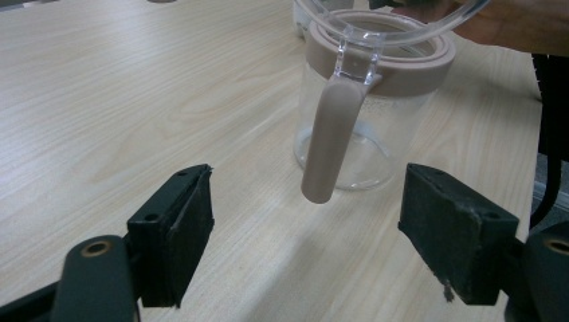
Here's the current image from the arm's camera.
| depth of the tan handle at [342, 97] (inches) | 4.9 |
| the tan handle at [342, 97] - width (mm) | 16 |
